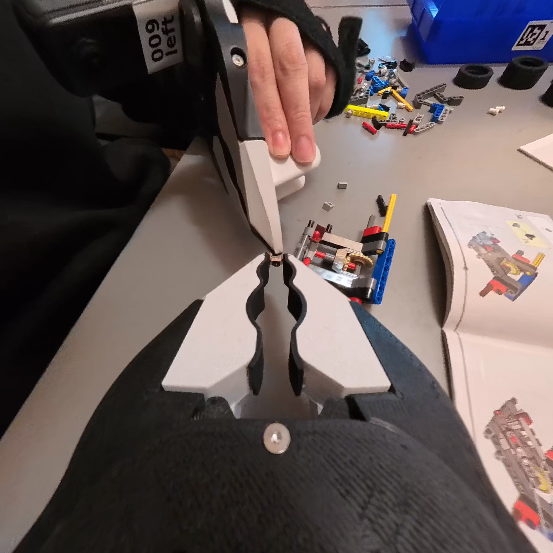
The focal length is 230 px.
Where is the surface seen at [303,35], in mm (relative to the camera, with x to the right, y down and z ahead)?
(17, -149, 143)

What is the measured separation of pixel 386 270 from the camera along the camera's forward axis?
0.579 ft

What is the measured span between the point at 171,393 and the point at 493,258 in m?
0.222

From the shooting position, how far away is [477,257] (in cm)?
17.2

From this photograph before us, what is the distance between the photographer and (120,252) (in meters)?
0.227

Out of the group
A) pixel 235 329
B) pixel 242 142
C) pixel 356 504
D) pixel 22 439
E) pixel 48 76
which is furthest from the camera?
pixel 48 76

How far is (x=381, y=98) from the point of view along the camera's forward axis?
1.078 feet

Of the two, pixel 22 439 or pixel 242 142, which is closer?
pixel 242 142

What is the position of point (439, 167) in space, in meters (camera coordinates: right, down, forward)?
(0.178, -0.119, 0.253)

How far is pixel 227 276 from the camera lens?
201mm

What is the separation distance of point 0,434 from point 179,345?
0.226m

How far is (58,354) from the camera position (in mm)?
175

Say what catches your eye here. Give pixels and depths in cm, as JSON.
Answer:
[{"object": "open instruction booklet", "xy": [493, 269], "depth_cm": 16.6}, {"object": "part-built model", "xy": [344, 257], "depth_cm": 18.6}, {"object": "blue bin", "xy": [463, 30], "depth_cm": 32.9}, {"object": "grey table", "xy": [179, 269], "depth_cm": 20.7}]

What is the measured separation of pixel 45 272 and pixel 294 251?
0.199 meters

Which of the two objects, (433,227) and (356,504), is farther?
(433,227)

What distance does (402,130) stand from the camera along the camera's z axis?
28.9 centimetres

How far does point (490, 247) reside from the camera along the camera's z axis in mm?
178

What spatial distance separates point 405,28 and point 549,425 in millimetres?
648
